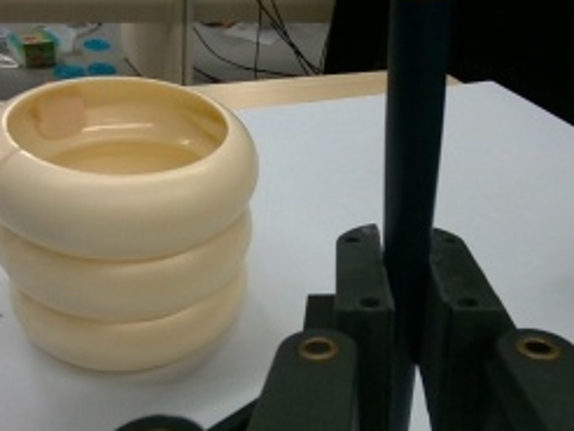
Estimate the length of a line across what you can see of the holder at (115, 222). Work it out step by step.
Real span ≈ 12.7 cm
Opposite edges: (114, 78), (114, 371)
Span in the image = 371 − 78 = 293 px
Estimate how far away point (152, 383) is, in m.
0.22
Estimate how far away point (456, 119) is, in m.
0.52
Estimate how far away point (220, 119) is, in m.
0.22
